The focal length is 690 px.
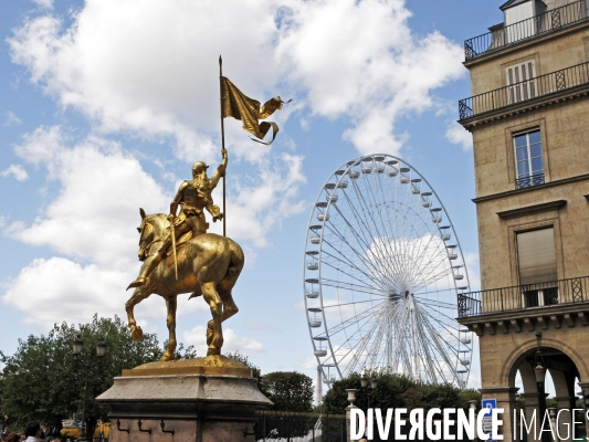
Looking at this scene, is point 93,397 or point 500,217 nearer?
point 500,217

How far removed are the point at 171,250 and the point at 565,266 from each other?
706 inches

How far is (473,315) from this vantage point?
25826 millimetres

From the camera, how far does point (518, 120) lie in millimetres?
26839

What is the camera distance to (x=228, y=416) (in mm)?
9337

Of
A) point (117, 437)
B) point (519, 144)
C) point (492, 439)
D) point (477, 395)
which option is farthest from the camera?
point (477, 395)

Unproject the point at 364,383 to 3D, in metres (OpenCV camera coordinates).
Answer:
(3.05, 7.14, 29.95)

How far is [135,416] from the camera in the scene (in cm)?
981

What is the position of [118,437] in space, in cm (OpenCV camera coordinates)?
(-254, 312, 995)

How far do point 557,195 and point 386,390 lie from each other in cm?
2631

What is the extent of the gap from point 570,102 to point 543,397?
1151cm

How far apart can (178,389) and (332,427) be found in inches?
692

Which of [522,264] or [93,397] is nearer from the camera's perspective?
[522,264]

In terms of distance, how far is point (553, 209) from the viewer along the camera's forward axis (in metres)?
25.2

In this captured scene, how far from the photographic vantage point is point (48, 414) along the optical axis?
148ft

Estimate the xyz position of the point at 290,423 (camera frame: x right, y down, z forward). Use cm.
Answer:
(-11, 524, 1771)

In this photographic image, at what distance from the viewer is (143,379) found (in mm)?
10070

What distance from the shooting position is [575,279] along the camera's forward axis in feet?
77.5

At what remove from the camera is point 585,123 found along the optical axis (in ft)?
82.4

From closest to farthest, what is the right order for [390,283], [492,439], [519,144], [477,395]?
[492,439] < [519,144] < [390,283] < [477,395]

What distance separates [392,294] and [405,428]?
8952 mm

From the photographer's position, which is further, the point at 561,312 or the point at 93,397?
the point at 93,397

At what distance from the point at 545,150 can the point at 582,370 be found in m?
8.28
